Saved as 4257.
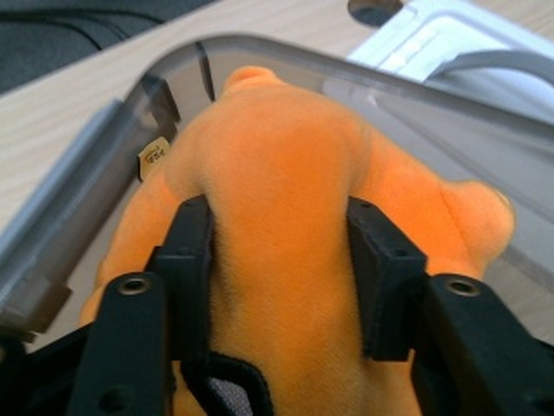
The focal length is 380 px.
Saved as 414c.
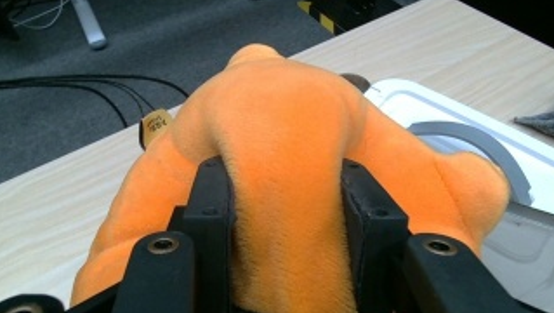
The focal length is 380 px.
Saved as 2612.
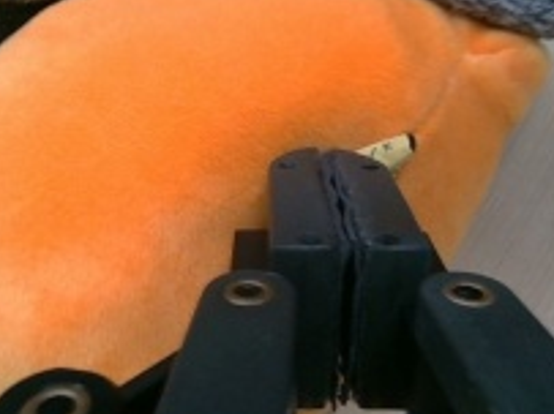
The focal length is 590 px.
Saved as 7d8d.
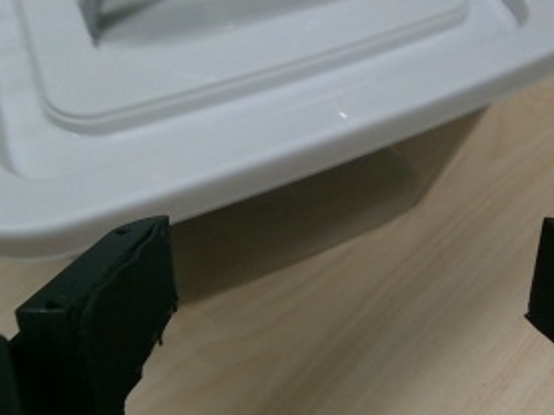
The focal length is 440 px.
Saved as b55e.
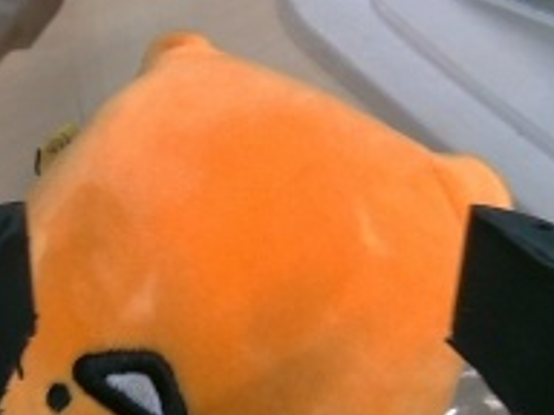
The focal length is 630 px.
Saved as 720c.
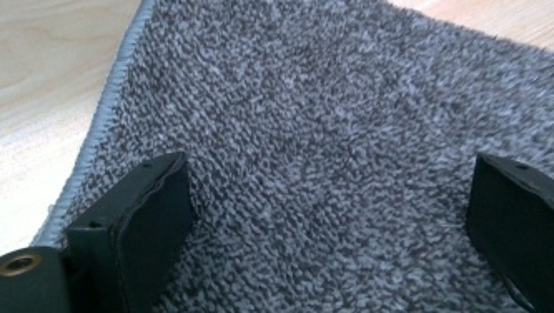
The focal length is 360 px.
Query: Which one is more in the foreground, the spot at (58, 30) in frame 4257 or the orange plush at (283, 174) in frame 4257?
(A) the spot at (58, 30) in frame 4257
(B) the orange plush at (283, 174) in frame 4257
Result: B
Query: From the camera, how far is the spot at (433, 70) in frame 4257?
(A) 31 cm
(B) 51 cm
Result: A
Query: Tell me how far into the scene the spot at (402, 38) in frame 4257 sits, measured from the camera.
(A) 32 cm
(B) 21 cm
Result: A
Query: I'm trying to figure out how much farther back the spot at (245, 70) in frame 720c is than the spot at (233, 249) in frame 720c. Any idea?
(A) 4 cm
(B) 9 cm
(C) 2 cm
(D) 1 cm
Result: C
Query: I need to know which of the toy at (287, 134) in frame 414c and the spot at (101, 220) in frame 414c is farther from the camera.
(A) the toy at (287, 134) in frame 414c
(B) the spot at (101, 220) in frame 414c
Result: B
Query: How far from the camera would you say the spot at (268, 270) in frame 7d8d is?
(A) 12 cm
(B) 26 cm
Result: B
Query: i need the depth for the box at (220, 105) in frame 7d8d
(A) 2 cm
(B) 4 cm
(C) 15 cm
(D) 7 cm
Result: C
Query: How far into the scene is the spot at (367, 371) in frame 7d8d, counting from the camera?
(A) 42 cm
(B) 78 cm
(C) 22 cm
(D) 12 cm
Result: C
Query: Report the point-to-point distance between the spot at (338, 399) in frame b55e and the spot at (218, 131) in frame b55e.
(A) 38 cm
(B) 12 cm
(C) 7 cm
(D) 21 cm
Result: C
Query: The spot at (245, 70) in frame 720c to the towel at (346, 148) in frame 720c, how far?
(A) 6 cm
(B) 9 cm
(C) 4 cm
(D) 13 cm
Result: C
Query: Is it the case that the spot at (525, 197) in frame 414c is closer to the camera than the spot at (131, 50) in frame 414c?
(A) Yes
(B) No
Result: A
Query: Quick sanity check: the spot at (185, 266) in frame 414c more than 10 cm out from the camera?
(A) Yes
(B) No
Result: B
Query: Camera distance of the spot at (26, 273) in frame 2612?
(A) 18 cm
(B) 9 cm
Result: B
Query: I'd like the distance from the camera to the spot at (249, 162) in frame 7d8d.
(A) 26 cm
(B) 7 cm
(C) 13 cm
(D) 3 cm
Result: C
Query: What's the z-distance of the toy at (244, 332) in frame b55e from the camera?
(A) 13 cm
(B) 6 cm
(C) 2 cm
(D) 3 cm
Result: A
